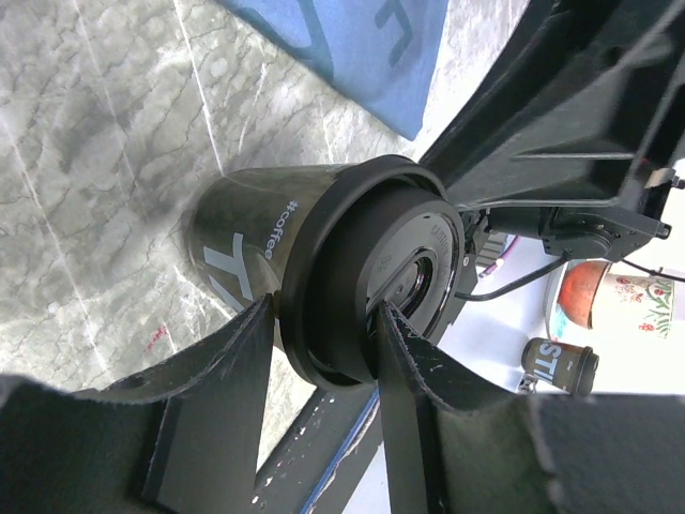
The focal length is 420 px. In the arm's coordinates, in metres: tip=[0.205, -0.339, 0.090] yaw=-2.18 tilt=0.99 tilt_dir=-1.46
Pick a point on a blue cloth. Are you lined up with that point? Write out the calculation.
Blue cloth: pixel (371, 47)
Going straight down, the gripper lands at: (204, 263)
Error right in the image: about 0.116 m
Error up in the image: about 0.109 m
Image right, in the arm's axes = (cos(yaw), sin(yaw)) = (cos(-2.18), sin(-2.18)) = (-0.572, -0.820)
Image up, in the arm's axes = (-sin(yaw), cos(yaw)) = (0.820, -0.572)
Move = error right * image right + error up * image up = 0.116 * (-0.572, -0.820) + 0.109 * (0.820, -0.572) = (0.023, -0.157) m
Goal = tip + move = (0.205, -0.339) + (0.023, -0.157) = (0.228, -0.496) m
Distance to move = sqrt(0.023^2 + (-0.157)^2) = 0.159 m
Lined up (within 0.02 m)? 0.159 >= 0.02, so no
